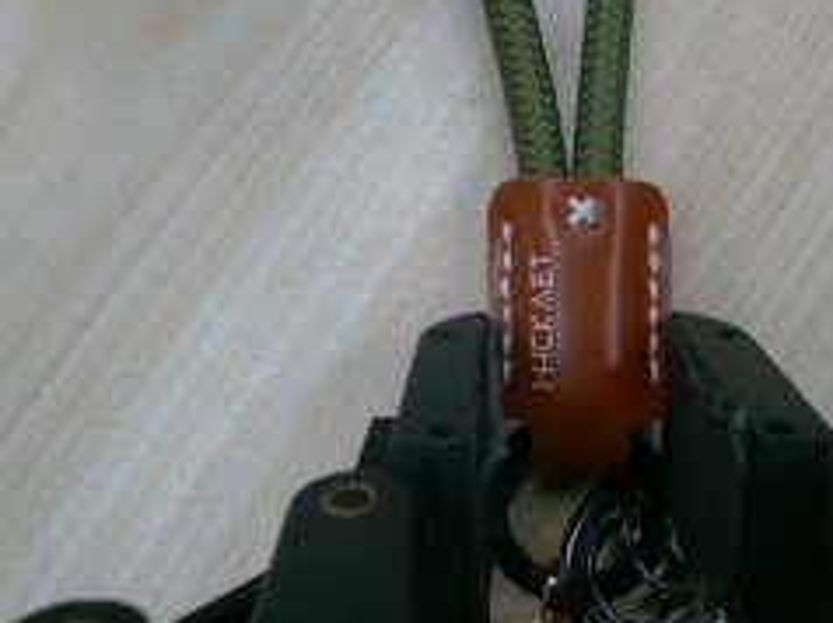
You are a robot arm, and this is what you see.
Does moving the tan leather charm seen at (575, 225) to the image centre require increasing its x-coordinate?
No

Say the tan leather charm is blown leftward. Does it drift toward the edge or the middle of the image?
The middle

